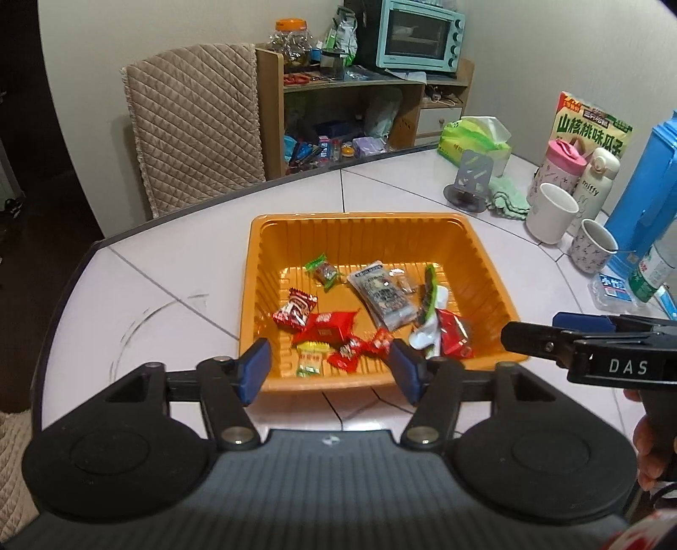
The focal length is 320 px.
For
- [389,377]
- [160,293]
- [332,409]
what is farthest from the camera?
[160,293]

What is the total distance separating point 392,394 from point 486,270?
0.174 metres

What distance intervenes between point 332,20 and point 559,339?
1387 mm

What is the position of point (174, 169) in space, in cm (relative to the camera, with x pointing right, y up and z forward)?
(-52.9, 33.1, 93.9)

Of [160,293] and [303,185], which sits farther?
[303,185]

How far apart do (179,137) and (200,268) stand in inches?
28.38

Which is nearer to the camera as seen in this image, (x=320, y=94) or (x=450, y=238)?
(x=450, y=238)

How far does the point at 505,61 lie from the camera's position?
37.20 inches

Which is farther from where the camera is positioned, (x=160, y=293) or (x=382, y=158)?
(x=382, y=158)

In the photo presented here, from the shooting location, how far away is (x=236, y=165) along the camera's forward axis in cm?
105.2

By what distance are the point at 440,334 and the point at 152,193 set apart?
100.9 cm

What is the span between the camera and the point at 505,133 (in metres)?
0.535

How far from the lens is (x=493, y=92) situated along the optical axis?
42.54 inches

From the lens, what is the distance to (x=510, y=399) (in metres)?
0.067

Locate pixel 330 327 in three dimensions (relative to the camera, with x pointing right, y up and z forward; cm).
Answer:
(0.0, -6.0, 31.0)

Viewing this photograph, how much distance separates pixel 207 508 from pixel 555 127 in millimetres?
772

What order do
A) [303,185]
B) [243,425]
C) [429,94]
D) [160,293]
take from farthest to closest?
1. [429,94]
2. [303,185]
3. [160,293]
4. [243,425]

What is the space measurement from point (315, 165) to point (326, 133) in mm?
217

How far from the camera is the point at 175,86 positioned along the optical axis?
0.776 m

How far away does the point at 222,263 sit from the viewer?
407 millimetres

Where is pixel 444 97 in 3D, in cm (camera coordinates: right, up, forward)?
(50.9, 76.4, 121.0)

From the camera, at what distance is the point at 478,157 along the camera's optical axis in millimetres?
486

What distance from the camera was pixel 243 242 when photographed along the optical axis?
0.436 metres
